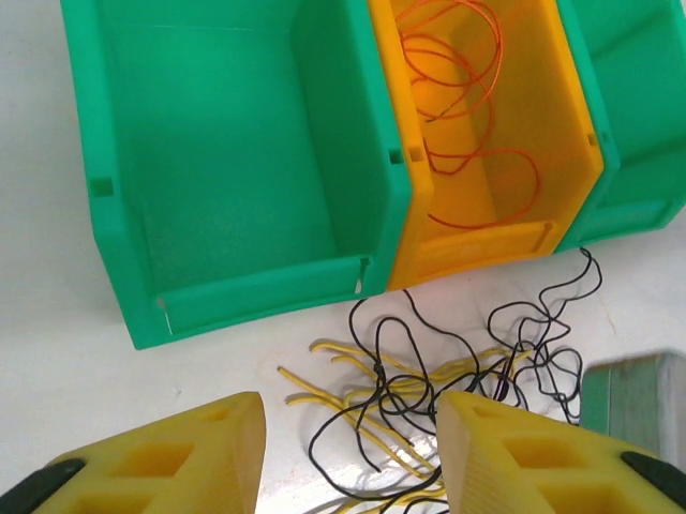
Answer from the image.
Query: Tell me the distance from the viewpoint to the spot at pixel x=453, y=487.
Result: 3.2 inches.
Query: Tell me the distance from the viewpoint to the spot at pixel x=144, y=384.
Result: 7.9 inches.
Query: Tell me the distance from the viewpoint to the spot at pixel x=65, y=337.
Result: 7.6 inches.
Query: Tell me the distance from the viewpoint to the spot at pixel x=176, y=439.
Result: 2.8 inches.
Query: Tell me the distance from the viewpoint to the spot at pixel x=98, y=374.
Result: 7.7 inches.
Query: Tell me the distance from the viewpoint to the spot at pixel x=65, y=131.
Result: 8.1 inches.
